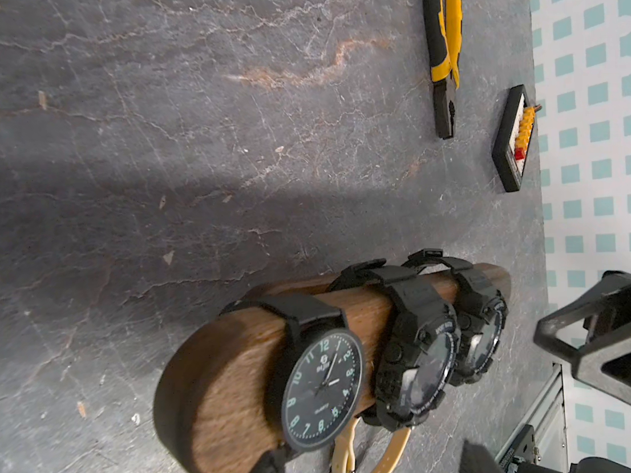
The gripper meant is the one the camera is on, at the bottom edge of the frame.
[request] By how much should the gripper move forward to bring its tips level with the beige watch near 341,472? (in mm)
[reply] 98
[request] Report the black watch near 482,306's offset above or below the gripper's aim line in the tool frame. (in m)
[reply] 0.029 down
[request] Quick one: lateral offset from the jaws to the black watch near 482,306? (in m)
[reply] 0.061 to the right
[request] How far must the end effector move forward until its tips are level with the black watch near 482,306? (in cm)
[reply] 11.2
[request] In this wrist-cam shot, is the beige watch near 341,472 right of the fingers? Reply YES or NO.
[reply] NO.
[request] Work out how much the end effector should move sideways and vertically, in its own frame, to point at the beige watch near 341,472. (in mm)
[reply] 19 to the left, 140 down
